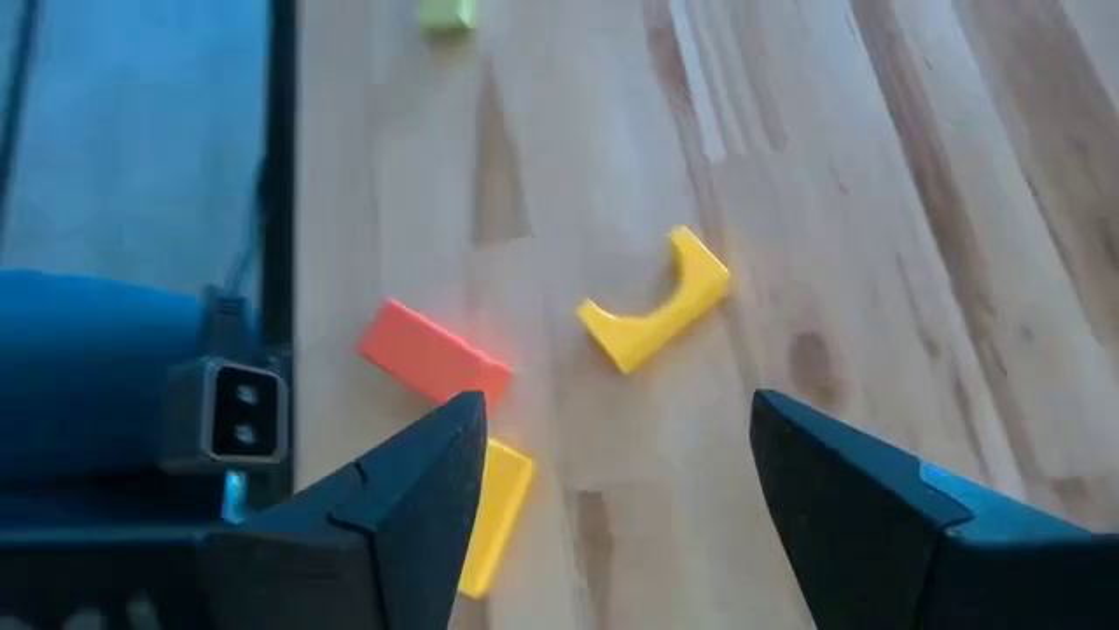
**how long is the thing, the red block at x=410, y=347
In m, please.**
0.066 metres.

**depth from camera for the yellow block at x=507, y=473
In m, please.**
0.242 metres.

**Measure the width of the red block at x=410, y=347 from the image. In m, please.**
0.028 metres.

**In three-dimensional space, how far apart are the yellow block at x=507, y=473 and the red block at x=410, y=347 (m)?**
0.069 metres.

